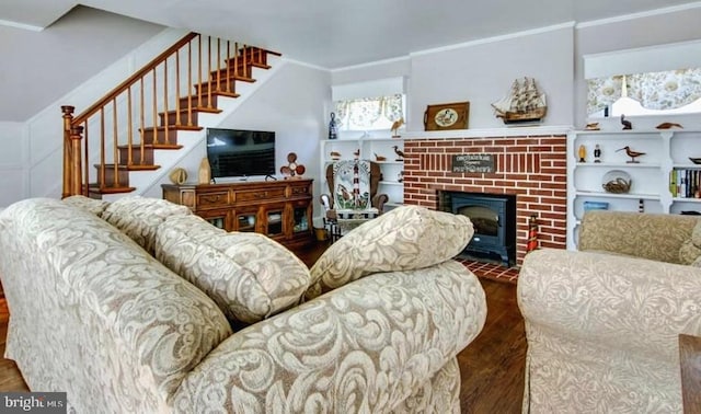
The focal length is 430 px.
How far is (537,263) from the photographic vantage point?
1486mm

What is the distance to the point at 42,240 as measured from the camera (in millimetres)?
1104

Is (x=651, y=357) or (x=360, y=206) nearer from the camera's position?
(x=651, y=357)

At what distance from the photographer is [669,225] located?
237 centimetres

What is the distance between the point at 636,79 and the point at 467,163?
1652mm

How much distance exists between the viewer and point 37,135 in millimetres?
4086

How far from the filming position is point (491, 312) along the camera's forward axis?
3004 mm

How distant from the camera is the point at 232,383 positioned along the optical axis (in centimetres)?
63

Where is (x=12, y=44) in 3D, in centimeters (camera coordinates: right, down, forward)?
(-293, -141, 370)

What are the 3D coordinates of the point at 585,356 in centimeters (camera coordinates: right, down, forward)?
(80, 51, 146)

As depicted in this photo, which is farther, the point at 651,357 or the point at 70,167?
the point at 70,167

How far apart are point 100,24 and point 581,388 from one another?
16.0ft

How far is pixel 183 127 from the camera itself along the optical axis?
14.5 ft

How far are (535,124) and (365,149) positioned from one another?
220cm

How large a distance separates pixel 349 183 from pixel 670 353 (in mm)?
4039

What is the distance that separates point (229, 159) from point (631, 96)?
12.9 ft

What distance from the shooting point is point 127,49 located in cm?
454

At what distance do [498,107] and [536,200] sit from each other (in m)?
1.02

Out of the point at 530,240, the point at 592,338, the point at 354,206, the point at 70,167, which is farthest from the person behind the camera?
the point at 354,206

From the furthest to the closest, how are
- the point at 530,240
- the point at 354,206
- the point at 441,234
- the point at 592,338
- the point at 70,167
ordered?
the point at 354,206 → the point at 530,240 → the point at 70,167 → the point at 592,338 → the point at 441,234

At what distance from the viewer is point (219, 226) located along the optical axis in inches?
173

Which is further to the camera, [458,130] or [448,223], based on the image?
[458,130]

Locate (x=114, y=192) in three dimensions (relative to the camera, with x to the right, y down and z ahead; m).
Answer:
(-2.10, -0.13, 3.79)
